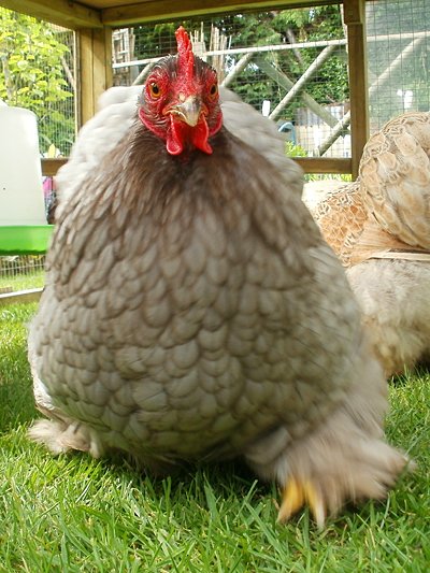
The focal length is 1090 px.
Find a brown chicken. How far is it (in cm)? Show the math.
Position in the image: (205, 312)
Opposite edges: (119, 144), (321, 523)
Apparent size = sqrt((321 - 119)^2 + (523 - 144)^2) = 429 px
True size: about 31.0 cm
Depth = focal length * true size / apparent size = 1090 * 31.0 / 429 = 78.8 cm
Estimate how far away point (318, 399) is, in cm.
80.2
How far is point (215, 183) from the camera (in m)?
0.779
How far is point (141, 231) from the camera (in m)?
0.782
